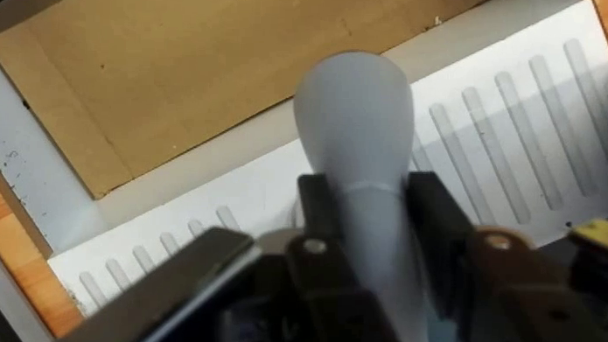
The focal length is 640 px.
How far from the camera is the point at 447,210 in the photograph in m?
0.150

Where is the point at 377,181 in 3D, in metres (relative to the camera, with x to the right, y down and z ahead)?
(0.019, 0.003, 0.165)

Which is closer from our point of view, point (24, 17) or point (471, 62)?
point (471, 62)

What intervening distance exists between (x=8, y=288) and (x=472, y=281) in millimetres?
302

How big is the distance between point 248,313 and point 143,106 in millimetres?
326

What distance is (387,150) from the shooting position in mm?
173

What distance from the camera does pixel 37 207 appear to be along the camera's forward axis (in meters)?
0.373

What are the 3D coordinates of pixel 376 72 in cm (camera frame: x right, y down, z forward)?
(2.1, -3.0, 19.1)

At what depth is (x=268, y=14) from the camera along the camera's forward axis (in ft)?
1.335

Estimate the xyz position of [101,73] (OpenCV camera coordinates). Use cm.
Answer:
(-13.3, -6.4, 41.2)

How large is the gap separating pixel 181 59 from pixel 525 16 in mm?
209

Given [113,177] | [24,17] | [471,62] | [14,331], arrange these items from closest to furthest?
[471,62], [14,331], [24,17], [113,177]

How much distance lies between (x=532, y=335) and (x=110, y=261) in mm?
301

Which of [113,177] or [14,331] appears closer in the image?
[14,331]

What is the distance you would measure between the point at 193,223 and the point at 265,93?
11.4cm

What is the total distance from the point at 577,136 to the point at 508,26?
6.8 centimetres

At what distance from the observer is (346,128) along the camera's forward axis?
0.582 ft

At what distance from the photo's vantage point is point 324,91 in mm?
190

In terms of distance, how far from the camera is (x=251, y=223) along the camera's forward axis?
1.159 ft

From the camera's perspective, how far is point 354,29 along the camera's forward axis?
16.40 inches

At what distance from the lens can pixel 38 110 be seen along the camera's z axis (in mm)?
416

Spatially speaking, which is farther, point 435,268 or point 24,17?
point 24,17

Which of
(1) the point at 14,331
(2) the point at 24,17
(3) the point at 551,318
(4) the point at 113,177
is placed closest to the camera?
(3) the point at 551,318
